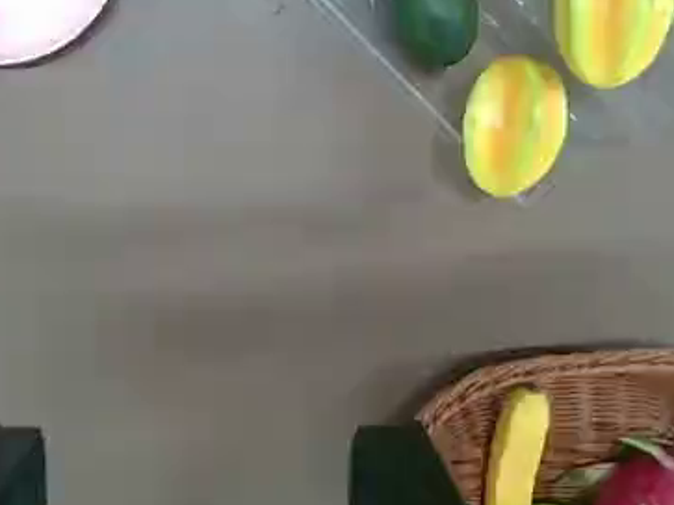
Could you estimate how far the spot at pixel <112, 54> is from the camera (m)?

0.543m

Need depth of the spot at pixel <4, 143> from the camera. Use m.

0.546m

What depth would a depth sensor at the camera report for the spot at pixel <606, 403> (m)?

0.668m

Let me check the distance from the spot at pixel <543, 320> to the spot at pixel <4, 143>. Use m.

0.484m

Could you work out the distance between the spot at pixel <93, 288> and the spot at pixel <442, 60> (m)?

0.333m

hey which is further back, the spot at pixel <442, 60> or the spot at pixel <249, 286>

the spot at pixel <249, 286>

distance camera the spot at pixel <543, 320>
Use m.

0.663m

